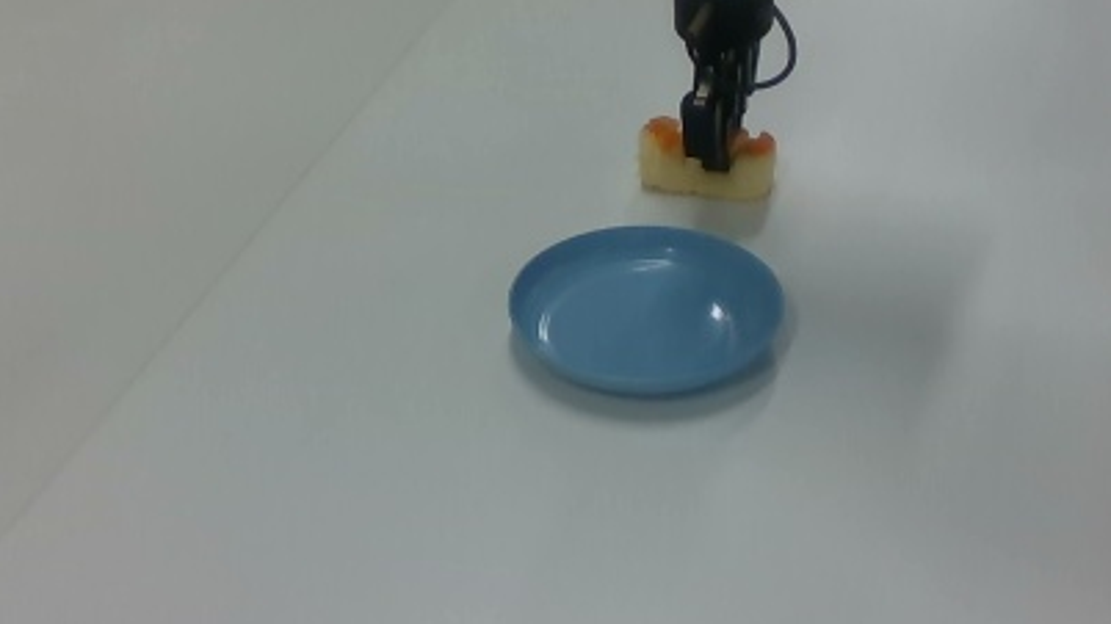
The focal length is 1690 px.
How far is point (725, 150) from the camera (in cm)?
133.9
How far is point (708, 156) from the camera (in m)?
1.34
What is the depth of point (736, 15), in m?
1.25
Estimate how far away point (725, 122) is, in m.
1.32
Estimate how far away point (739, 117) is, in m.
1.36
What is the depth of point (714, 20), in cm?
125.0
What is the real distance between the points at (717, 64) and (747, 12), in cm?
4.7
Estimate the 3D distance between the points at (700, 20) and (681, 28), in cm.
2.4
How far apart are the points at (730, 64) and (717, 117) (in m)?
0.04
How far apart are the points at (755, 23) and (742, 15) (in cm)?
1.6
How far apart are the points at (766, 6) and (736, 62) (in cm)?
5.1
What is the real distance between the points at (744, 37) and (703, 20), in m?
0.03
